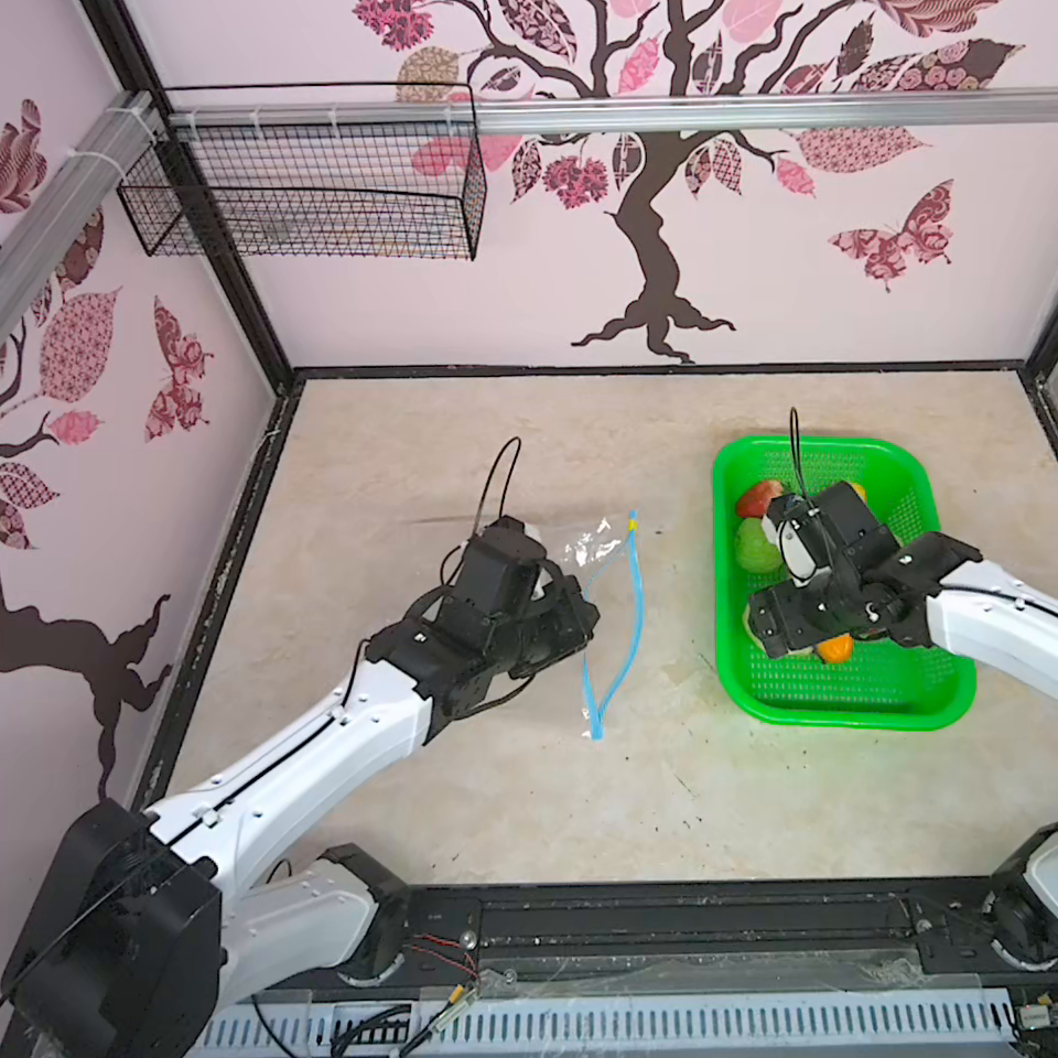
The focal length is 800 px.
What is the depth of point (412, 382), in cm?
125.8
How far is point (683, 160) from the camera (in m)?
1.025
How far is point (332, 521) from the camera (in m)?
1.079
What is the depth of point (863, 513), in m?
0.688
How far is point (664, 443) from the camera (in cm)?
115.4
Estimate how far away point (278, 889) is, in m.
0.575
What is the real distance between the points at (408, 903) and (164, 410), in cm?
65.0
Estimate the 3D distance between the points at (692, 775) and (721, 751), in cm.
4.4
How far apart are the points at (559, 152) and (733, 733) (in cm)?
73.3
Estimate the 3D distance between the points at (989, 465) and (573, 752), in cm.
68.7
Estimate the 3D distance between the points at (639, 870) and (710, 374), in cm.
69.8
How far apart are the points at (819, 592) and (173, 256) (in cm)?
78.0
